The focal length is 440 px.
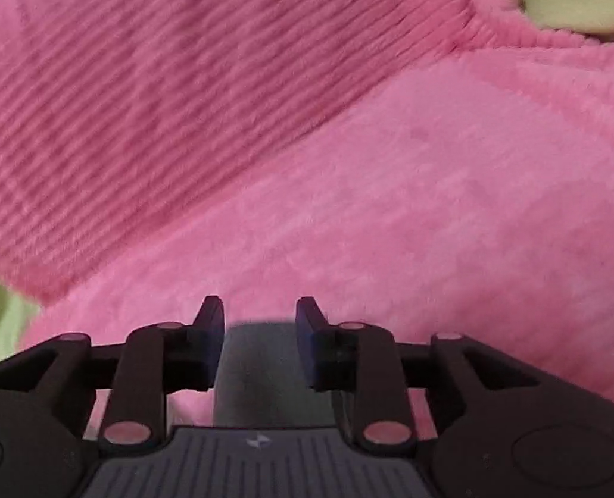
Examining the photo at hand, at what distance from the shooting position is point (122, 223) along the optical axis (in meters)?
0.537

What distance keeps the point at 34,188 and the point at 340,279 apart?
16.42 inches

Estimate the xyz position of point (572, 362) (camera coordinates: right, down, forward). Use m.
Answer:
(0.126, 0.056, 0.179)

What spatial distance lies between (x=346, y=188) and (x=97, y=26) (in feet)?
1.112

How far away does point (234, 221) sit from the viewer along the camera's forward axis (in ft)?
1.555

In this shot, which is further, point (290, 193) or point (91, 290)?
point (91, 290)

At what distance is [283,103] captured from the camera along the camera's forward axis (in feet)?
1.674

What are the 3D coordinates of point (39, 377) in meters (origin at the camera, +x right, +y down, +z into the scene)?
(-0.052, 0.027, 0.074)

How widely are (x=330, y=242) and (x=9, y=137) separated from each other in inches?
16.30

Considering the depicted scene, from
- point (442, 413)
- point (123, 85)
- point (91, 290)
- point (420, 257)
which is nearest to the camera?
point (442, 413)

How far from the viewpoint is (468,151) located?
35.2cm

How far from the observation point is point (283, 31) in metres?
0.473

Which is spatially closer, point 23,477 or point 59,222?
point 23,477

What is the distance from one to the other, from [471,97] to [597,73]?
14.5 cm

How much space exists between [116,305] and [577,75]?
52.1 centimetres

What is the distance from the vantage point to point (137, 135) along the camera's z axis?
484mm

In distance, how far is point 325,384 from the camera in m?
0.099

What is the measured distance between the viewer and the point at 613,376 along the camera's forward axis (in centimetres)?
16.0

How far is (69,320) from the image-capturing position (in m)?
0.506

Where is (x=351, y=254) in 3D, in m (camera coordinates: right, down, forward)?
(0.034, 0.005, 0.335)

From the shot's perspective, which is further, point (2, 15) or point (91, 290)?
point (91, 290)

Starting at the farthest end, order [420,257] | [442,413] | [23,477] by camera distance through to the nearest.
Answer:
[420,257], [442,413], [23,477]

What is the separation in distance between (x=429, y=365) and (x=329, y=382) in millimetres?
23
